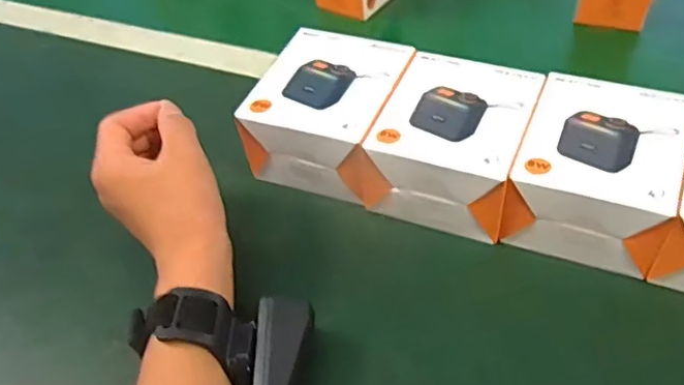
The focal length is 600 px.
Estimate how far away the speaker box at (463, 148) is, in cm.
43.2
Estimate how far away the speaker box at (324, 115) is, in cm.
46.0
